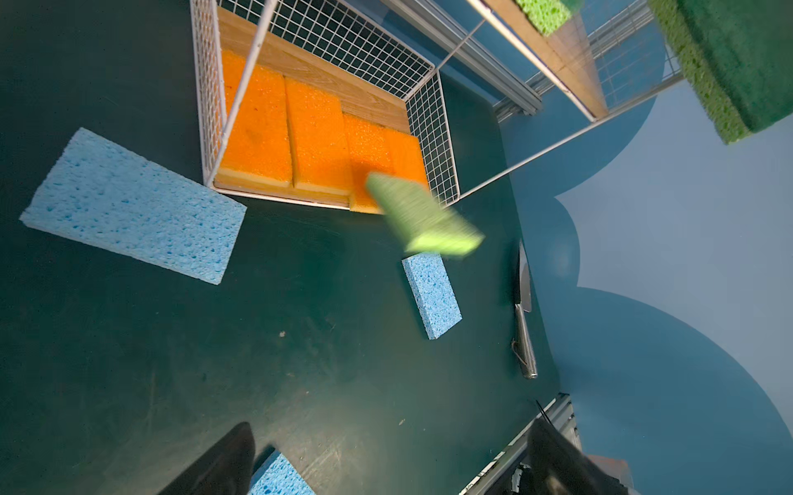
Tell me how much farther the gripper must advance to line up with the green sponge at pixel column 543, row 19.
0.133 metres
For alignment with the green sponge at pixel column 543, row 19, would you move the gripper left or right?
right
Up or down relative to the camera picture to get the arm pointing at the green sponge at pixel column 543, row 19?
up
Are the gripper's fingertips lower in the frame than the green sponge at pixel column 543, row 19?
yes
